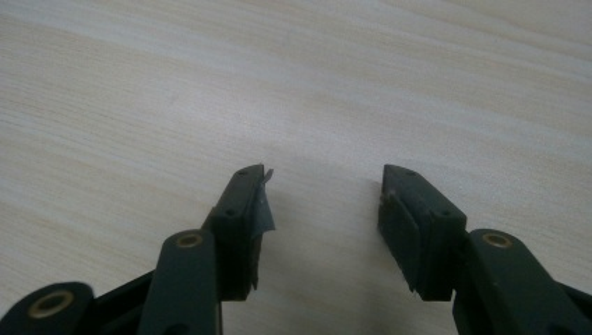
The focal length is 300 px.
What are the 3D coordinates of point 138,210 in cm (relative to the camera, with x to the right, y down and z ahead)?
(-6.6, 1.8, 12.8)

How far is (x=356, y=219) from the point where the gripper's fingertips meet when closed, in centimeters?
2.2

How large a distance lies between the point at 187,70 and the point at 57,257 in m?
0.098

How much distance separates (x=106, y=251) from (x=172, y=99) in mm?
71

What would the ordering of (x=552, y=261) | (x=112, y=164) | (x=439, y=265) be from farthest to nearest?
(x=112, y=164)
(x=552, y=261)
(x=439, y=265)

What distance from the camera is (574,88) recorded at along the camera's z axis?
121 mm

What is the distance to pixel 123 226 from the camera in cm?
12.8

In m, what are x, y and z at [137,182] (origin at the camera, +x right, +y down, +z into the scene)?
(-0.068, 0.006, 0.131)

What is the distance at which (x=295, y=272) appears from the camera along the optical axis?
0.390 feet

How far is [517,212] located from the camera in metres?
0.115

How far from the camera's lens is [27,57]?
0.147 metres

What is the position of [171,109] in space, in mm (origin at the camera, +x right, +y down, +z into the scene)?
(-55, -26, 135)

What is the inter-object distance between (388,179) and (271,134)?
0.056m

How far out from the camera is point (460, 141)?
0.122m

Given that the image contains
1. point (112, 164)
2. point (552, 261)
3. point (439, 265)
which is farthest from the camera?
point (112, 164)

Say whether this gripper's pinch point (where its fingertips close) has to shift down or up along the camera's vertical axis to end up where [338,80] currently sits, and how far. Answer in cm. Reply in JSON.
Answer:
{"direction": "up", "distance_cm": 4.4}

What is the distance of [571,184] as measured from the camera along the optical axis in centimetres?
11.5

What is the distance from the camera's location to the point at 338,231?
0.393 feet

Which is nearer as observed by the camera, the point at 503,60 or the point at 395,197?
the point at 395,197

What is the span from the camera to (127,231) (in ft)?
0.417

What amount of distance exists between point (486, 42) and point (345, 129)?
0.070m

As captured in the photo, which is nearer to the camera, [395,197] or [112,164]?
[395,197]

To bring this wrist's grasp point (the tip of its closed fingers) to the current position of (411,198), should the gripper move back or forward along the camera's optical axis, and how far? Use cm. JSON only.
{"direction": "back", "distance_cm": 3.4}

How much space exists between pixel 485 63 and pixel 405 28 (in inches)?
1.42

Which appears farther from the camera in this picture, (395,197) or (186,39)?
(186,39)

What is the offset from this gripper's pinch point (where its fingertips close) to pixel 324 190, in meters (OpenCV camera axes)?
(0.003, 0.003, 0.011)

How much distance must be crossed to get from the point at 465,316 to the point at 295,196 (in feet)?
0.235
